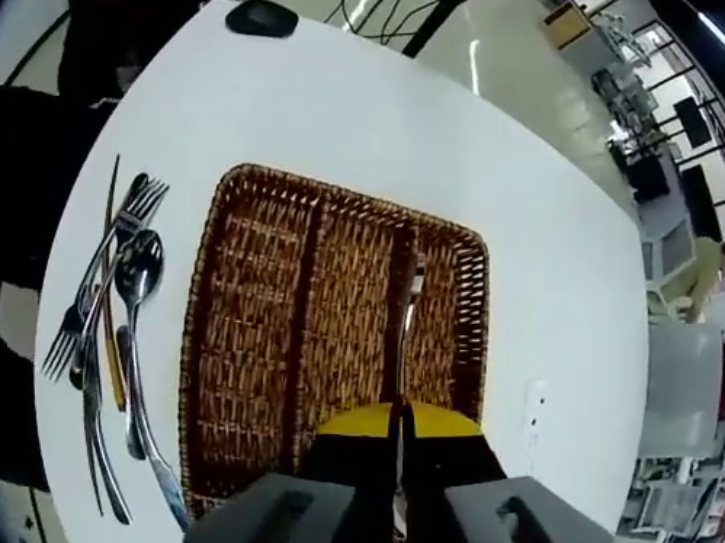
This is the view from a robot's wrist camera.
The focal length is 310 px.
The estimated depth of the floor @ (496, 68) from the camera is 183.8 cm.
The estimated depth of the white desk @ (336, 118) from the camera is 31.2 cm.
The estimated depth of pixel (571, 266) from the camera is 43.1 cm.
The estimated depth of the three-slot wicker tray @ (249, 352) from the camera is 23.2 cm.
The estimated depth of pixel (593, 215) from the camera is 51.0 cm.
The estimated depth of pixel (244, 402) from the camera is 22.1 cm.
